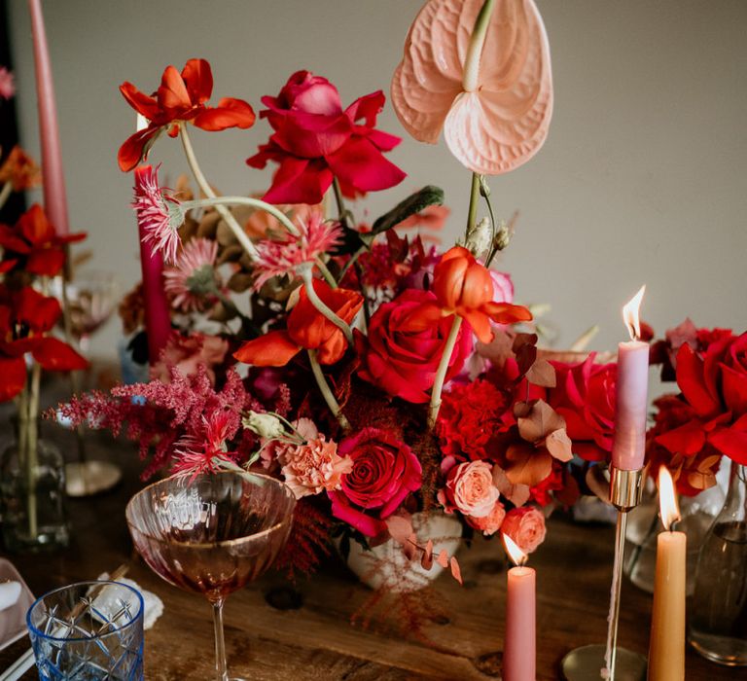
Operator: What does the pink astilbe plume at (164, 412) measure across (cm)? Answer in a sentence.
Robot: Edge to edge, the pink astilbe plume at (164, 412) spans 7.1 cm.
Operator: closer to camera: the floral arrangement at (699, 405) or the small glass vase at (653, 526)? Answer in a sentence.
Robot: Comparing the floral arrangement at (699, 405) and the small glass vase at (653, 526), the smaller distance from the camera belongs to the floral arrangement.
Operator: Is the small glass vase at (653, 526)'s width bigger than 3 cm? Reply YES or NO.
Robot: YES
Operator: So how far is the pink astilbe plume at (164, 412) from the small glass vase at (653, 526) (cm)? Answer in a sentence.
Robot: The pink astilbe plume at (164, 412) and the small glass vase at (653, 526) are 42.8 cm apart.
Operator: How far is the pink astilbe plume at (164, 412) from me, looking through this camera (cm)? Answer in a sentence.
Robot: Measured from the camera, the pink astilbe plume at (164, 412) is 84.3 cm away.
